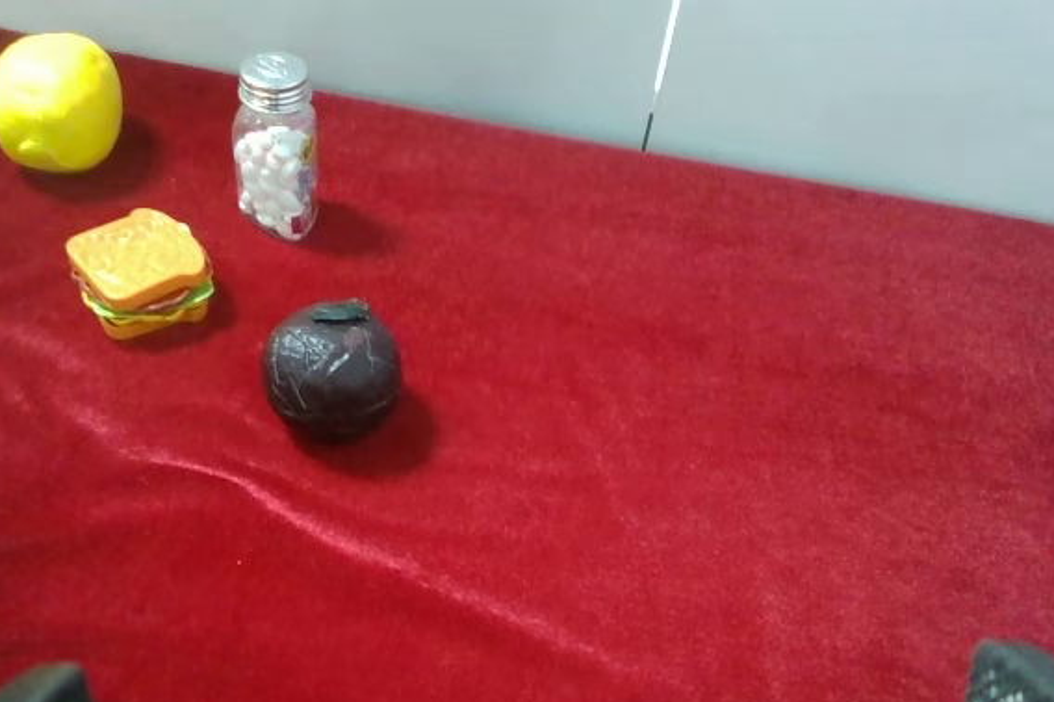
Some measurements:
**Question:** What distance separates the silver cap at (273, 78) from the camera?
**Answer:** 0.521 meters, roughly.

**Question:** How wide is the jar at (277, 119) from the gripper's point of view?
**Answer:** It's about 0.039 meters across.

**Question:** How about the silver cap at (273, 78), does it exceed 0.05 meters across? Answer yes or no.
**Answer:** no

